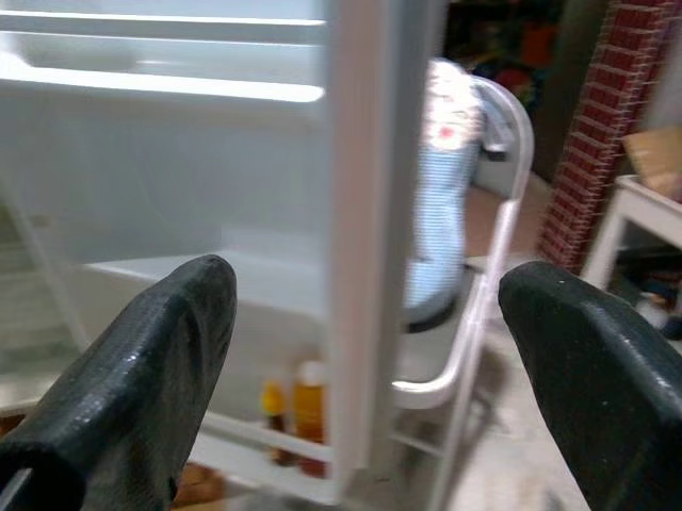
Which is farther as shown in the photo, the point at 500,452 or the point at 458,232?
the point at 500,452

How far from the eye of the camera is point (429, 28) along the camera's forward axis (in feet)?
1.018

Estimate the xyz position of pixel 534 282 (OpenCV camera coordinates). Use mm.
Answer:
(40, 7, 89)

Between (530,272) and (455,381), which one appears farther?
(455,381)

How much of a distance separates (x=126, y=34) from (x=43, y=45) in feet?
0.265

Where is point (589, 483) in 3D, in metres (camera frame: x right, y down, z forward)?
(0.041, 0.038, 0.070)

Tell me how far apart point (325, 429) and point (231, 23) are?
1.478ft

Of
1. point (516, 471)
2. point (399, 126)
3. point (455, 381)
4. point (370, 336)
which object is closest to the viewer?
point (399, 126)

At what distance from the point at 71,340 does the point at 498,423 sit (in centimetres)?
87.8

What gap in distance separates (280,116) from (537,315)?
258 mm

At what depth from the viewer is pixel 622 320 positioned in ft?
0.221

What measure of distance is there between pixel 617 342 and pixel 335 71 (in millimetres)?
235

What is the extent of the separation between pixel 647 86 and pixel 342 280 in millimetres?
1184

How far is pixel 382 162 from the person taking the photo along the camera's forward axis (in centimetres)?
33.8

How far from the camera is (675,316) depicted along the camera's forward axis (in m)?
1.152

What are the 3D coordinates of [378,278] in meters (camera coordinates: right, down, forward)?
(0.037, 0.027, 0.404)

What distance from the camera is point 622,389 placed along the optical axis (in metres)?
0.062

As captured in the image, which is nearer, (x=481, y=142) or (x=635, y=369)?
(x=635, y=369)

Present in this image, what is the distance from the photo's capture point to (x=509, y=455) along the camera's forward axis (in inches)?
36.33

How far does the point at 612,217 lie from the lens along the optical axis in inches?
48.18

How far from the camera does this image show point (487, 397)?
104.5 centimetres

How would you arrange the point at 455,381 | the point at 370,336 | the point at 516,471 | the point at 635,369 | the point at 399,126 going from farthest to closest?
the point at 516,471 > the point at 455,381 > the point at 370,336 > the point at 399,126 > the point at 635,369

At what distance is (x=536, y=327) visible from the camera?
86 mm
